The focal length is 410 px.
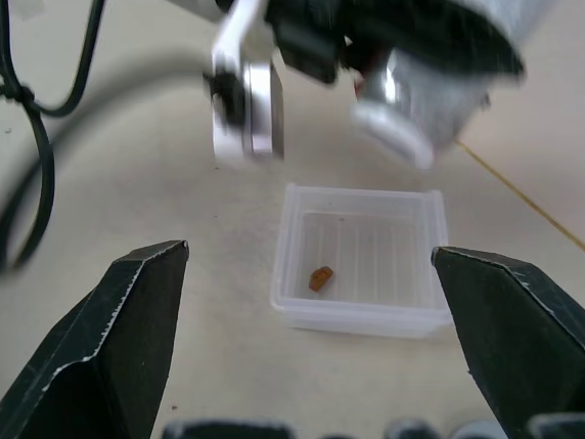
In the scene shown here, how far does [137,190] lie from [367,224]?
0.176 m

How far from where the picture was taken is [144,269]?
7.4cm

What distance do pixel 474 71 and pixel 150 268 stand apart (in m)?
0.140

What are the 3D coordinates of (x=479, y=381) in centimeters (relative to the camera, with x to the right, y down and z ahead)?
(3.8, 3.3, 8.3)

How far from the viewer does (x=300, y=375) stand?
0.740 ft

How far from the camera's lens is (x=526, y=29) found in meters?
0.161

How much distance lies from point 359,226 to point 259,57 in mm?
152

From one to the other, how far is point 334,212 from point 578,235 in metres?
0.164

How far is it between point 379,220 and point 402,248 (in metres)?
0.026

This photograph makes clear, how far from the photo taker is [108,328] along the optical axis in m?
0.061

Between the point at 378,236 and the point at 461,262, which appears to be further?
the point at 378,236

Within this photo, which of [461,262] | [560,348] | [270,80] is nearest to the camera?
[560,348]

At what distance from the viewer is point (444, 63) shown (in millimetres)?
154

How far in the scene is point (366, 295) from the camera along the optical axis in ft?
0.826

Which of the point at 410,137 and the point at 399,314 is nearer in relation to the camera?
the point at 410,137

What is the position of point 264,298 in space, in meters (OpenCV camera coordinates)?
(-0.017, 0.050, 0.254)

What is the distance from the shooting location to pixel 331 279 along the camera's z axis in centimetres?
26.1

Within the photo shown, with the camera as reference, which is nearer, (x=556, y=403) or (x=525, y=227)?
(x=556, y=403)

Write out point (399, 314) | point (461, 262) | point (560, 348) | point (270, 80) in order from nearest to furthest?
point (560, 348) < point (461, 262) < point (270, 80) < point (399, 314)

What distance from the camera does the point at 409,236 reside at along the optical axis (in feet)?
0.907

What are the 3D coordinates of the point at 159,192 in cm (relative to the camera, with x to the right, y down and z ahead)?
(-10.2, -2.0, 30.9)

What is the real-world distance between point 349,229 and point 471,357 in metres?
0.197

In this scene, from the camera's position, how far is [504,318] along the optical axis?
0.246 feet
